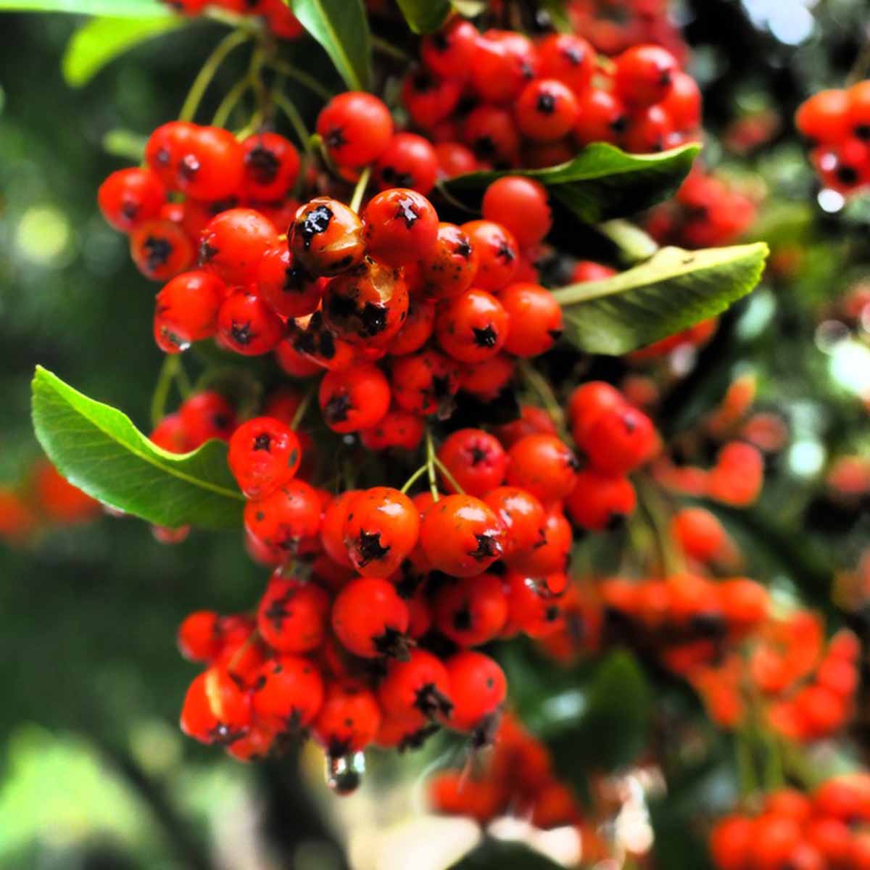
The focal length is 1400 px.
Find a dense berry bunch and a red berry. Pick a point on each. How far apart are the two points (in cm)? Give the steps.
Dense berry bunch: at (544, 97), depth ~ 14.2 cm
Red berry: at (370, 618), depth ~ 12.7 cm
Offset in the image plane ~ 5.3 cm
Depth offset = 14.2 - 12.7 = 1.5 cm
Total distance = sqrt(offset in the image plane**2 + depth offset**2) = sqrt(5.3**2 + 1.5**2) = 5.5 cm
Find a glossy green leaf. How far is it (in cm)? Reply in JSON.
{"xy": [597, 180], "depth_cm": 14.0}
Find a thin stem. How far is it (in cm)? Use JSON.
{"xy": [209, 72], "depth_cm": 16.1}
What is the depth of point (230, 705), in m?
0.133
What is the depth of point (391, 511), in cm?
12.4
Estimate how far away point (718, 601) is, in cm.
19.6
